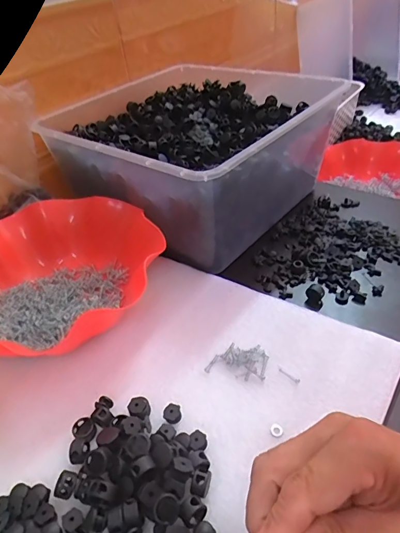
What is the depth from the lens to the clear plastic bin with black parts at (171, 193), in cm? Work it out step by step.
Edges: (36, 122), (349, 122)
True span across the line of sight ≈ 42.2 cm
Span in pixels = 349 - 36 = 313 px
Focal length ≈ 400 px
Depth = focal length * true span / span in pixels = 400 * 42.2 / 313 = 53.9 cm
